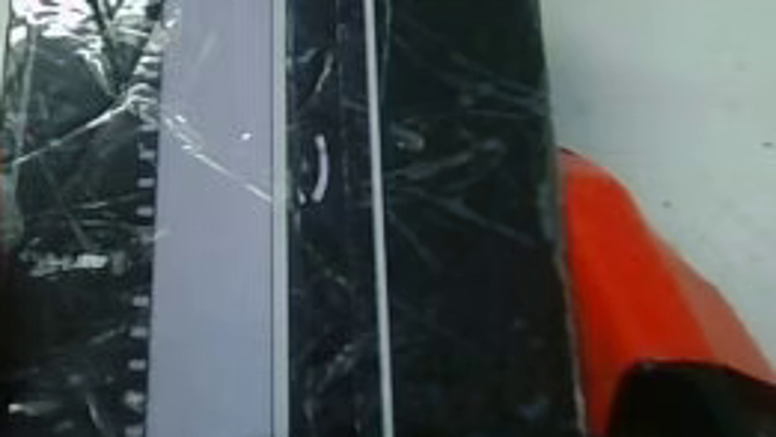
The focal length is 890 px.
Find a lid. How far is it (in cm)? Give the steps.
Location: (269, 69)
Edge pixels: (0, 126), (546, 93)
Size in pixels = √((546 - 0)² + (126 - 93)²) = 547 px
Actual size ≈ 6.6 cm
Depth = focal length × actual size / size in pixels = 890 × 6.6 / 547 = 10.7 cm
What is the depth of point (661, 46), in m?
0.159
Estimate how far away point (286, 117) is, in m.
0.107
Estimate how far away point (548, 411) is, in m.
0.094
